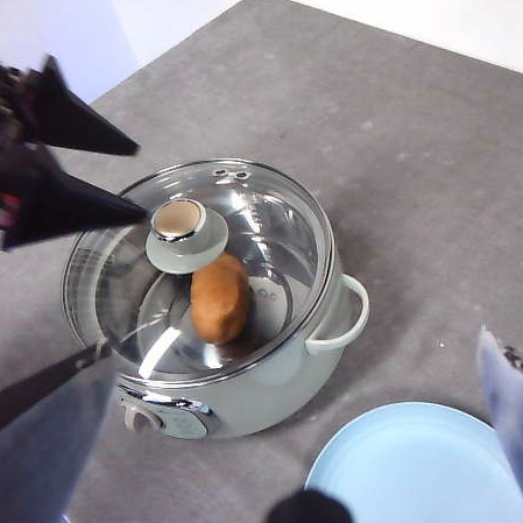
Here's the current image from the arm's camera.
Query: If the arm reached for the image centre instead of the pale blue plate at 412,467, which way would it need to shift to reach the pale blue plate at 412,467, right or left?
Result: right
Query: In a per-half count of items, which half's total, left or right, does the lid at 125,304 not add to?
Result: right
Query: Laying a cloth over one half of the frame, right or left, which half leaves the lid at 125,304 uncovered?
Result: right
